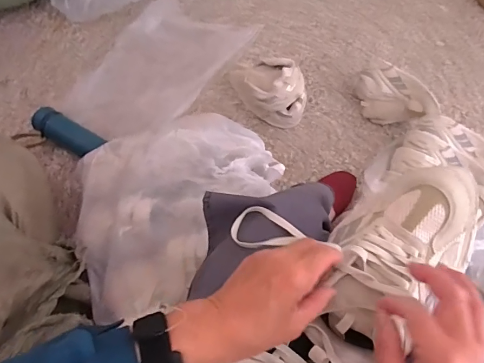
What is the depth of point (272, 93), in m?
0.878
